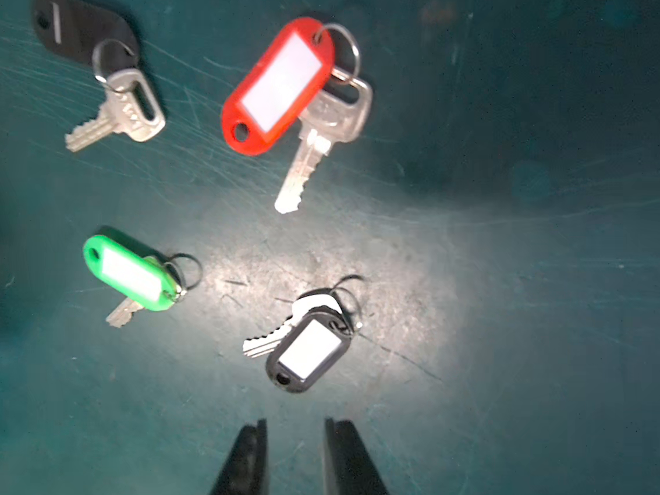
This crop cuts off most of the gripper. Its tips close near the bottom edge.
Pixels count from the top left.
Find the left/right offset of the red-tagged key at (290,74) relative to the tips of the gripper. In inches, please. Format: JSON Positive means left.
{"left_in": 0.2}

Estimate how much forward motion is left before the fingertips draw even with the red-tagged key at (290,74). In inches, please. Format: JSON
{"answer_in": 2.9}

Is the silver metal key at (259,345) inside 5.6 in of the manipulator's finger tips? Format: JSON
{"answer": true}

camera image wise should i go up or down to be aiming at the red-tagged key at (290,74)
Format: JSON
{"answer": "up"}

